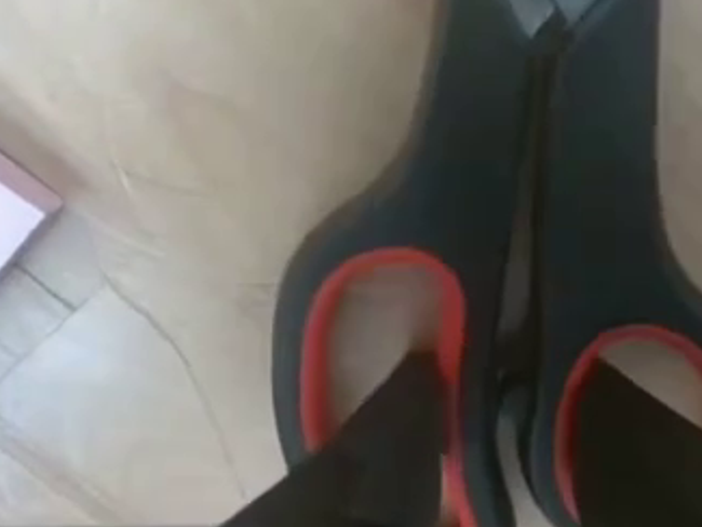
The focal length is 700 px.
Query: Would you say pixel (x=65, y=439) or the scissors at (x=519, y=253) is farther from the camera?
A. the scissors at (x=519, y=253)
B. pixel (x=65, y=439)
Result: B
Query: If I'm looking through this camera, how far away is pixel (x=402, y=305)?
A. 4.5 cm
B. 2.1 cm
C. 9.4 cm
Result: C
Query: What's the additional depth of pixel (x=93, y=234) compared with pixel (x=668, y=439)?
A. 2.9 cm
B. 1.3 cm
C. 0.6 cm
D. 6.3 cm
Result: A
